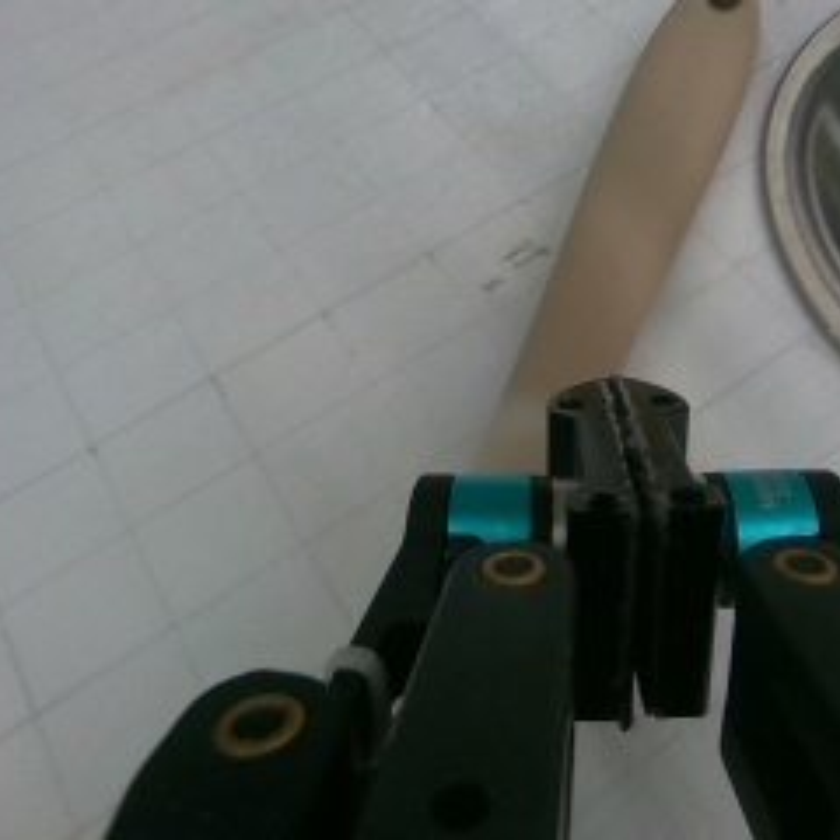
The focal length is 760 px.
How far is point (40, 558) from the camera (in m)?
0.13
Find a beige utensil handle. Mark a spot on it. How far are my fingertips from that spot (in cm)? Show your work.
Where the fingertips would meet: at (593, 462), depth ≈ 11.2 cm
Beige utensil handle: at (677, 106), depth ≈ 14.6 cm
Ahead = object depth - fingertip depth = 14.6 - 11.2 = 3.4 cm
Right of the fingertips ≈ 1.9 cm
Down from the fingertips ≈ -6.6 cm
Total distance = √(ahead² + right² + down²) = √(3.4² + 1.9² + (-6.6)²) = 7.7 cm
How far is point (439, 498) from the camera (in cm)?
8.4
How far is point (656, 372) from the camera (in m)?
0.14
